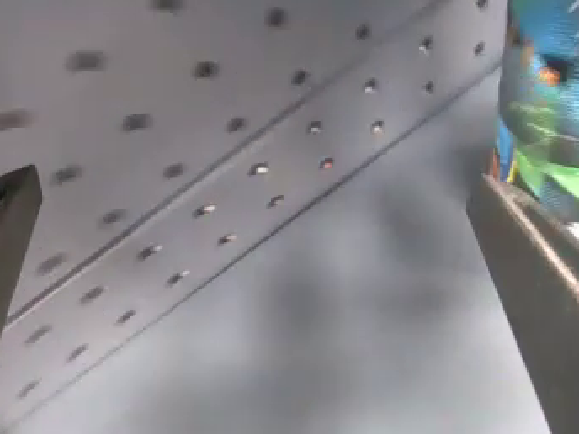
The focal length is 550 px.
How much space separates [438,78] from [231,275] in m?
0.11

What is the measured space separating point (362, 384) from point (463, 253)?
0.06m

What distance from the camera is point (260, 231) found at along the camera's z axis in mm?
225

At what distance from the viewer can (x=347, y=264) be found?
223 millimetres

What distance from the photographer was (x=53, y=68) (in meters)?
0.13

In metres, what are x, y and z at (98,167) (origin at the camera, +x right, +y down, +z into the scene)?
(-0.056, -0.015, 0.159)

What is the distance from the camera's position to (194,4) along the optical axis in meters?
0.14

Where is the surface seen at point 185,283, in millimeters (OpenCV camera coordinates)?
(-41, 26, 221)

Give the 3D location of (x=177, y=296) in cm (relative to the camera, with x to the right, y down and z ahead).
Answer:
(-4.5, 3.2, 22.4)

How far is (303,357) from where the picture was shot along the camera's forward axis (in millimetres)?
209

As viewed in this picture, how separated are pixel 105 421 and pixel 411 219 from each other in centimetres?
14.3

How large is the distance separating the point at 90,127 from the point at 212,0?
0.05 m

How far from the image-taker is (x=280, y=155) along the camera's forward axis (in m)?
0.20

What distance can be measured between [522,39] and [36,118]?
4.51 inches

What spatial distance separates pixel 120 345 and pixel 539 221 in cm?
17.0

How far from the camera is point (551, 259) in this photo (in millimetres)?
103

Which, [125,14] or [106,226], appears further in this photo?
[106,226]

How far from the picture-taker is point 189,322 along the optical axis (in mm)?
224

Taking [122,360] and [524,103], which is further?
[122,360]

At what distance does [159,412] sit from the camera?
0.21 m
